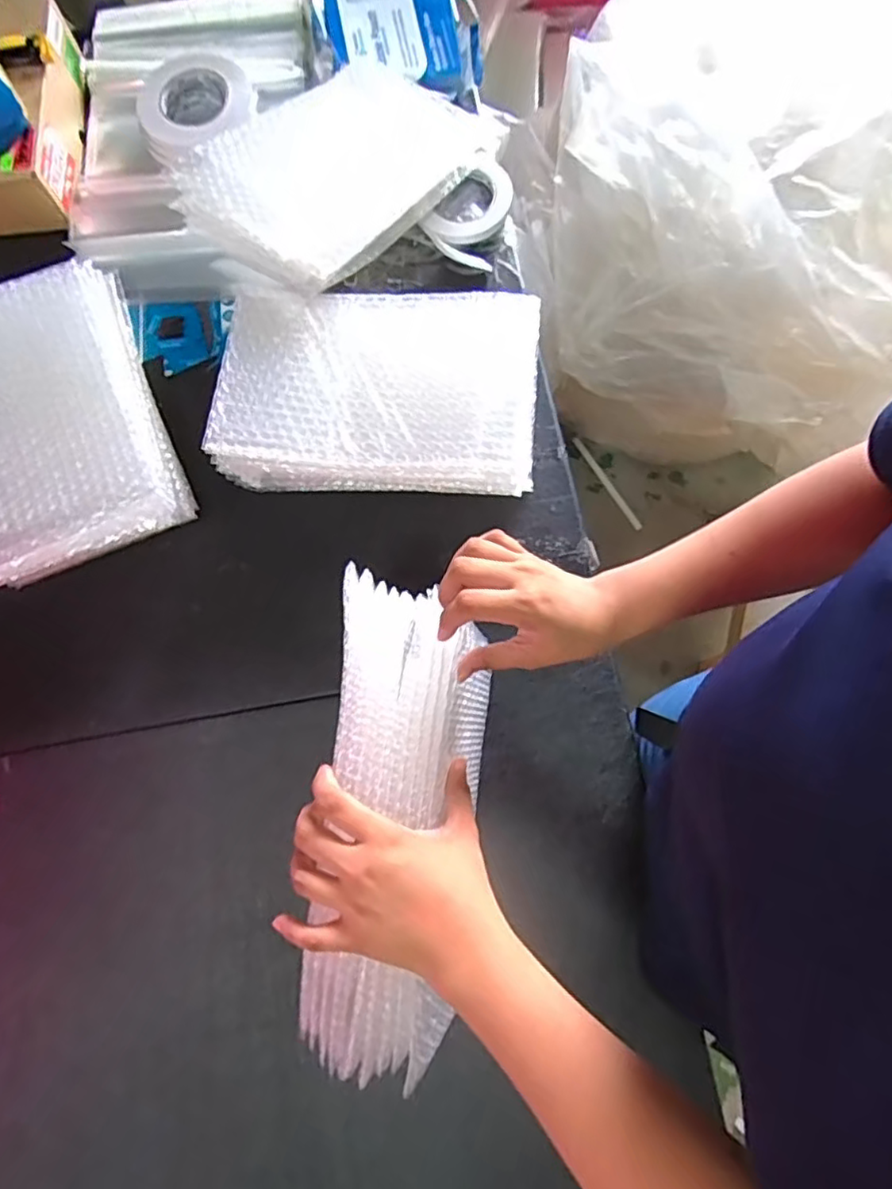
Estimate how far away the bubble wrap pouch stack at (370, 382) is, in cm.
61.0
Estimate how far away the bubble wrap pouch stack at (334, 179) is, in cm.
65.9
